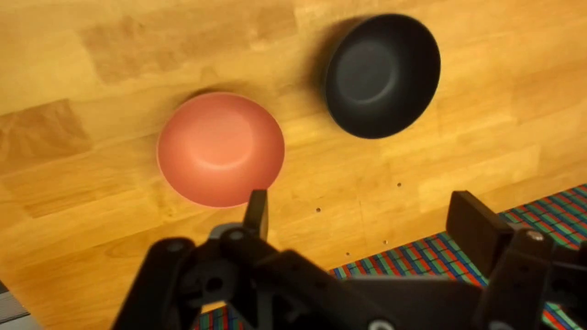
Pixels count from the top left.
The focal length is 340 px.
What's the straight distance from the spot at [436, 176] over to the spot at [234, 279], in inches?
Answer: Somewhere around 23.7 in.
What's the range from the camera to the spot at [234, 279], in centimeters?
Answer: About 11.6 cm.
